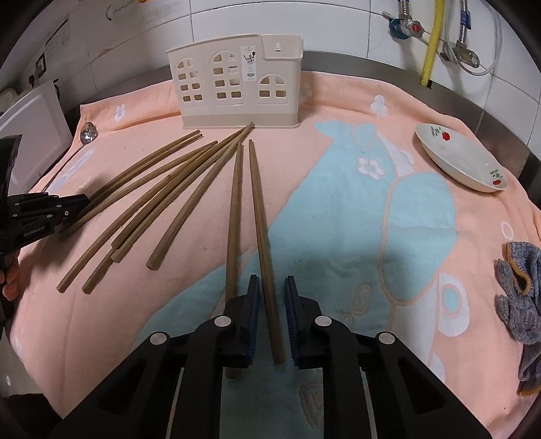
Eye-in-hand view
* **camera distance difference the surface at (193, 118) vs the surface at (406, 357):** 0.24 m.
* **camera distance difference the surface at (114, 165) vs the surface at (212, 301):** 0.13 m.
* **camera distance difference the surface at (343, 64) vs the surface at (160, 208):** 0.10 m.
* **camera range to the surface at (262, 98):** 0.25 m.
